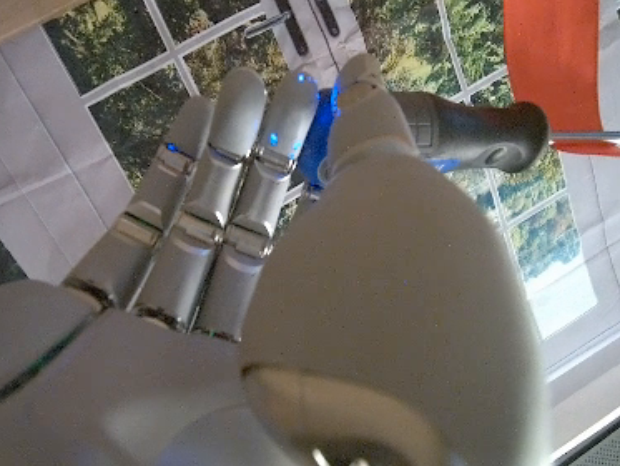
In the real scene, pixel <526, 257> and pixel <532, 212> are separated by 65 millimetres, point to point.
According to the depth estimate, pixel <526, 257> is 614 millimetres from the camera.
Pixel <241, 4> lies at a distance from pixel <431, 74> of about 259 millimetres.
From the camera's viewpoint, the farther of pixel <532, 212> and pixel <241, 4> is pixel <532, 212>.
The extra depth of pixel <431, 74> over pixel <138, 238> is 416 millimetres.
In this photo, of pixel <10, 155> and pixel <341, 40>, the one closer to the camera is pixel <10, 155>.
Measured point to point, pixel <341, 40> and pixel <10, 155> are 405 millimetres apart.
